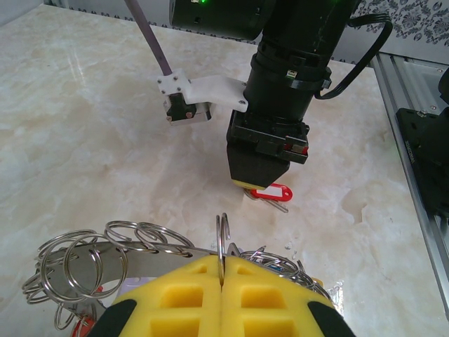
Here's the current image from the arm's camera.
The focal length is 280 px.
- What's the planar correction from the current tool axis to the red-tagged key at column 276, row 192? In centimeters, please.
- Right by 6 cm and down by 8 cm.
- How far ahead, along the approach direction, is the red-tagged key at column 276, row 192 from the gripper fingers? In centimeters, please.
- ~20 cm.
